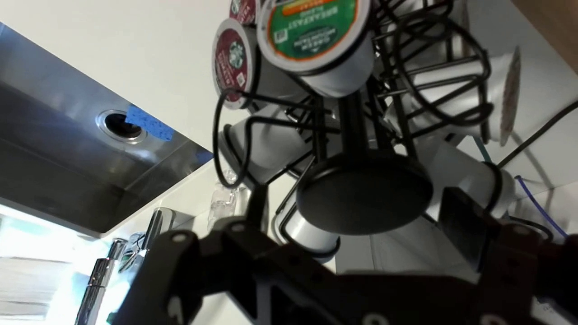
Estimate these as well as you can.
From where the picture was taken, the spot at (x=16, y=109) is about 79.1 centimetres away.
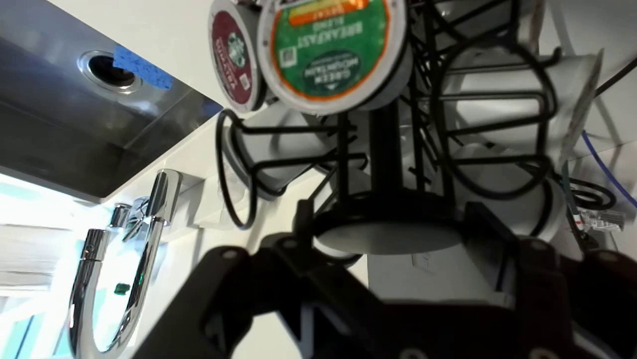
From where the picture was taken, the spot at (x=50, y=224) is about 101.4 centimetres away.
